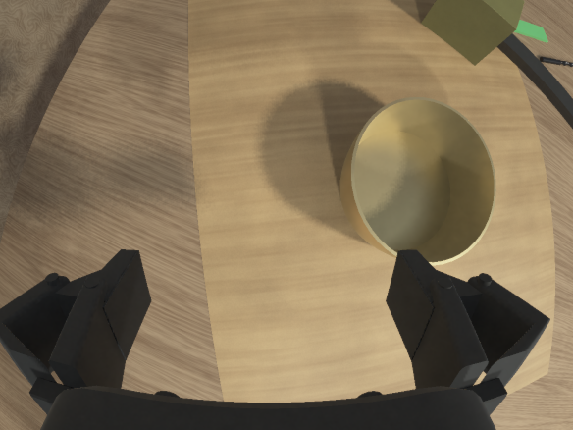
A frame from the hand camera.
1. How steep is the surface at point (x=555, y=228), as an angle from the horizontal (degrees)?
1°
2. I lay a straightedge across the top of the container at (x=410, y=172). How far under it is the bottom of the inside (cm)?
5cm
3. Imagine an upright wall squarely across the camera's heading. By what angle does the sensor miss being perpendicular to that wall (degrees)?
4°
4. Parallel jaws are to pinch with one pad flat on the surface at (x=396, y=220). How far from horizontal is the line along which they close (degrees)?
90°
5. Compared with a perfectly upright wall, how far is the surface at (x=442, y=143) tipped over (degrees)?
8°
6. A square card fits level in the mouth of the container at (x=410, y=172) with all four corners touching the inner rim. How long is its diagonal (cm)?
9cm
